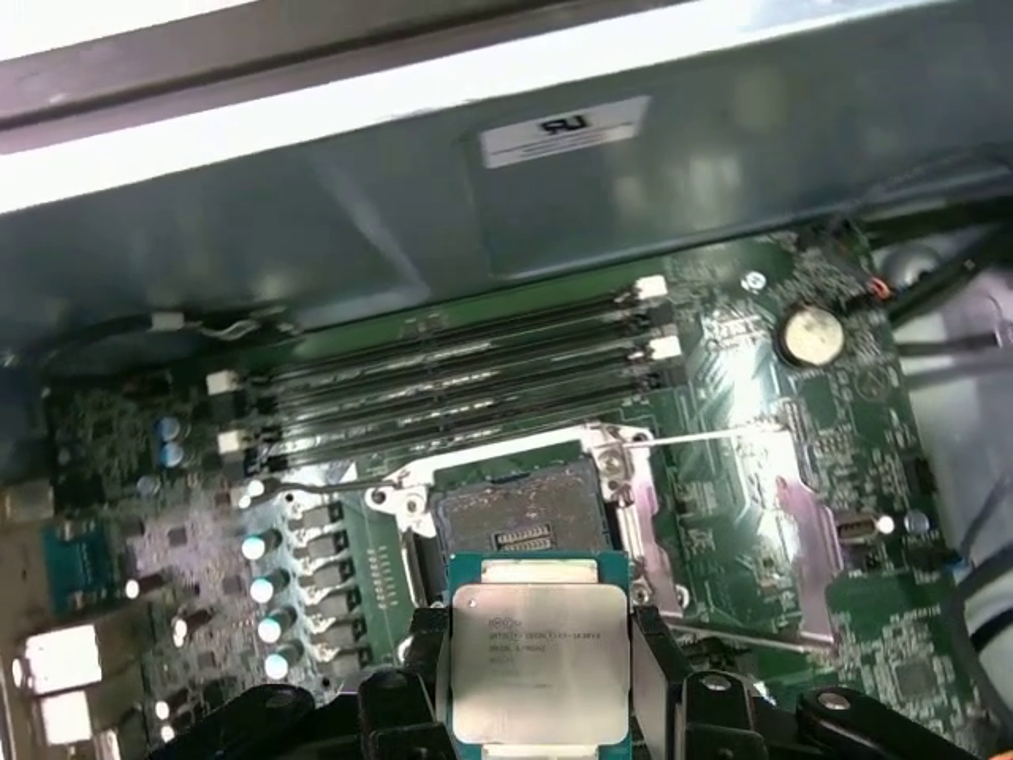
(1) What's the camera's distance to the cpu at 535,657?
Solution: 0.150 metres
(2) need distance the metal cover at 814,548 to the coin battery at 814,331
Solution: 0.075 metres
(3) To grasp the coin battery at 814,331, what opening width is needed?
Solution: 0.023 metres
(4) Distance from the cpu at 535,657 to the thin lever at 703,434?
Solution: 0.106 metres
